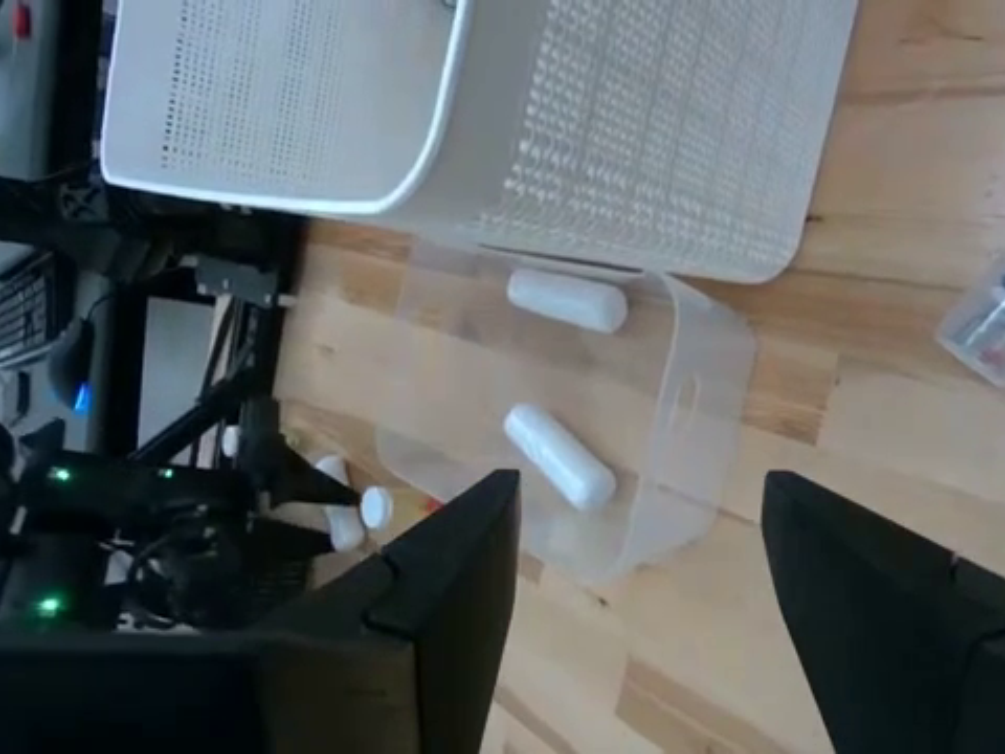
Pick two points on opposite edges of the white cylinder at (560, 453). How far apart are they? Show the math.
Real span: about 2.9 cm
Edges: (542, 474), (576, 437)
Apparent span = sqrt((576 - 542)^2 + (474 - 437)^2) = 50 px
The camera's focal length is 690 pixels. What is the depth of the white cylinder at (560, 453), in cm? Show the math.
Depth = focal length * real span / apparent span = 690 * 2.9 / 50 = 40.0 cm
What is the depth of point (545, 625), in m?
0.419
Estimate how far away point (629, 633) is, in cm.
37.7
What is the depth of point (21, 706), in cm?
3.6
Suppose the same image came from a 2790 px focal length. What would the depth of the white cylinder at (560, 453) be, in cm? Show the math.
Depth = focal length * real span / apparent span = 2790 * 2.9 / 50 = 161.8 cm
